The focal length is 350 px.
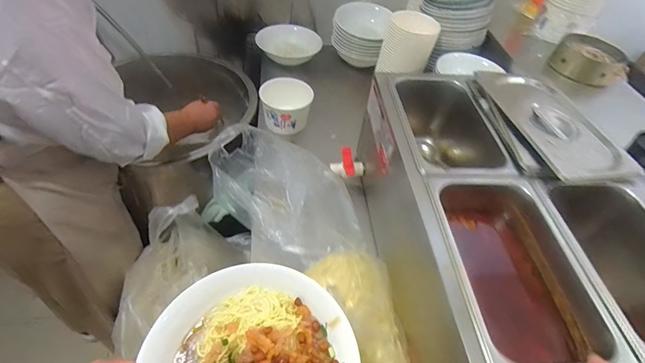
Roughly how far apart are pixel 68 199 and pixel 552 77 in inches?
41.61

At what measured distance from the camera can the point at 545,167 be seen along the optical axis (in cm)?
51.4

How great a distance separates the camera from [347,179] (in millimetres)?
805

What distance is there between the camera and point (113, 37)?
4.414 ft

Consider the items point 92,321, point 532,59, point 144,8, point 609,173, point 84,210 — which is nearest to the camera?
point 609,173

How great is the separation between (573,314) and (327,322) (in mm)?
299

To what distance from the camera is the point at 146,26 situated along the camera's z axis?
56.51 inches

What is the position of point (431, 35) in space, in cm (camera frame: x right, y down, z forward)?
(25.7, -34.4, 82.2)

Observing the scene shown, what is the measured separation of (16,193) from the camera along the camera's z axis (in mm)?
582

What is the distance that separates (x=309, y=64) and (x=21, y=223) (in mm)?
820

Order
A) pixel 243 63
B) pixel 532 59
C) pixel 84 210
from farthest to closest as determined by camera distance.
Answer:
pixel 243 63, pixel 532 59, pixel 84 210

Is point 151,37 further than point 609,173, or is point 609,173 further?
point 151,37

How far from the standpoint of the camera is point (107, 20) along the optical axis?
1.247 meters

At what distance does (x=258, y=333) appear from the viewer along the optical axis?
1.064ft

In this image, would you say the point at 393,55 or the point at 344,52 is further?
the point at 344,52

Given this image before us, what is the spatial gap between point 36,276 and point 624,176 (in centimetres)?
108.4

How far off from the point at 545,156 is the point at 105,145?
0.683m

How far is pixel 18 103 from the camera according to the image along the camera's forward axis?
1.521 ft

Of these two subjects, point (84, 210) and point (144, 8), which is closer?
point (84, 210)

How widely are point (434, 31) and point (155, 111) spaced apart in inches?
25.00

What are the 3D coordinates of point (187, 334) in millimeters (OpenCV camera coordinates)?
(-134, 152, 346)

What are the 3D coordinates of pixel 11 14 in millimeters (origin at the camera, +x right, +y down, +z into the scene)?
(-364, -195, 409)

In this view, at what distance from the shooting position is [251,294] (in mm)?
369
